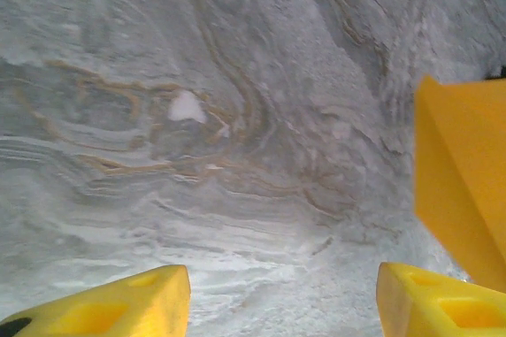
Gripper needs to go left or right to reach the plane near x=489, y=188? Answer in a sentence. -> To grasp the plane near x=489, y=188, the jaws have to slide right.
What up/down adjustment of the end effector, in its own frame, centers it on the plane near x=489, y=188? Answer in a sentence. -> The gripper's vertical error to the plane near x=489, y=188, expressed in its own frame, is 4.4 centimeters down.
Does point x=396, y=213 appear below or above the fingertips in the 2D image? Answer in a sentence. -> Point x=396, y=213 appears above the fingertips in the 2D image.
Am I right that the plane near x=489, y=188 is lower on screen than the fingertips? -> Nope.
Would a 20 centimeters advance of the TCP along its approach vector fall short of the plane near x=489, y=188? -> nope
